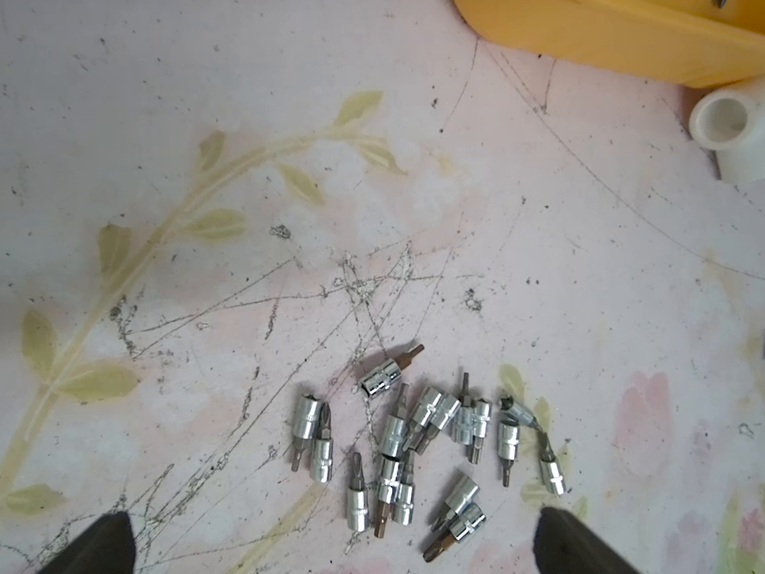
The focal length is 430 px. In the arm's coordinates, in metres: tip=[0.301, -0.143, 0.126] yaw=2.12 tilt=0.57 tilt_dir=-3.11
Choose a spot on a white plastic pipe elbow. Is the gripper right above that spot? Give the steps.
White plastic pipe elbow: pixel (748, 134)
Going straight down, the gripper lands at: (262, 417)
Error right in the picture ≈ 0.280 m
Error up in the picture ≈ 0.141 m
Picture right, in the arm's axes = (cos(yaw), sin(yaw)) = (cos(2.12), sin(2.12)) = (-0.522, 0.853)
Picture up, in the arm's axes = (-sin(yaw), cos(yaw)) = (-0.853, -0.522)
Move = error right × picture right + error up × picture up = 0.280 × (-0.522, 0.853) + 0.141 × (-0.853, -0.522) = (-0.266, 0.165) m
Target = tip + move = (0.301, -0.143) + (-0.266, 0.165) = (0.035, 0.022) m
Length of the move = √((-0.266)² + 0.165²) = 0.313 m
Lined up (within 0.02 m)? 0.313 ≥ 0.02, so no
